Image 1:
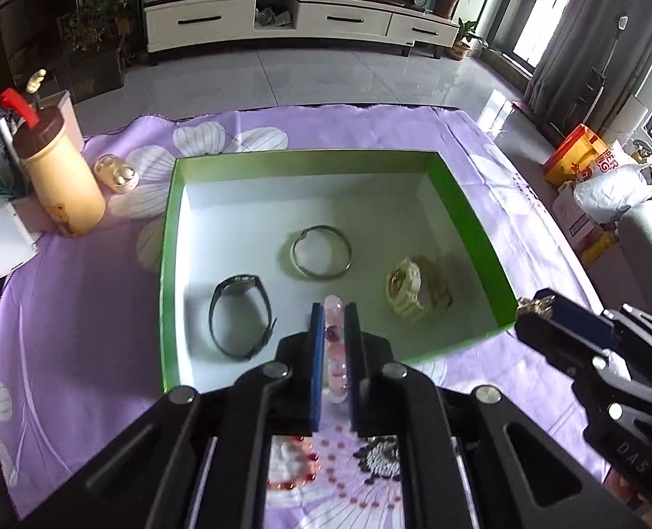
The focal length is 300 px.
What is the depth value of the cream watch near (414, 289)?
Approx. 25.5 centimeters

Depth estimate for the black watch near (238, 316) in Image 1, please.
Approx. 25.8 centimeters

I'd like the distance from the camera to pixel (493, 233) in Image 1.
Approx. 36.0 centimeters

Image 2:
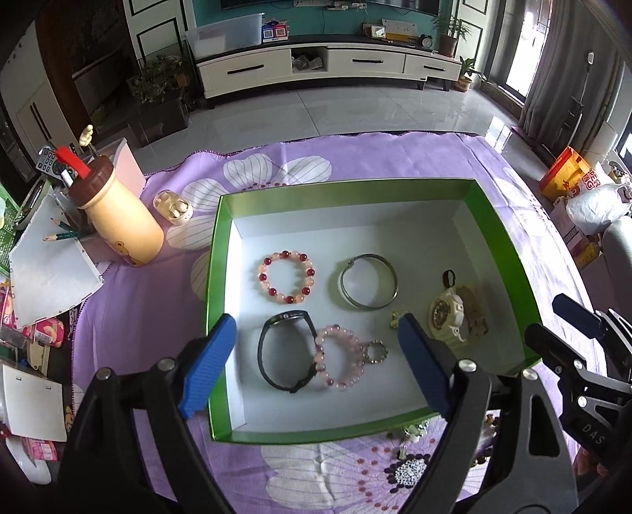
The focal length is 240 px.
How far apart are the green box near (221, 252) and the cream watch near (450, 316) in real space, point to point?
Approx. 20.9 centimeters

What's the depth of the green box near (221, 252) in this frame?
Approx. 20.2 centimeters

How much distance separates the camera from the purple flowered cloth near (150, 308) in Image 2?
Approx. 22.8 centimeters

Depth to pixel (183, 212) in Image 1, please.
Approx. 27.2 centimeters

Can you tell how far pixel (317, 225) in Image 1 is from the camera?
Approx. 32.0 centimeters

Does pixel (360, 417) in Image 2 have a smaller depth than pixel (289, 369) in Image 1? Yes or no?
No

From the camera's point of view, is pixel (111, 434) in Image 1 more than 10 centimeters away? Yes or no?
Yes

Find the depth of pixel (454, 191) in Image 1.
Approx. 28.9 centimeters

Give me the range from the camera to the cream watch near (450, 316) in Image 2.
Approx. 18.3 centimeters

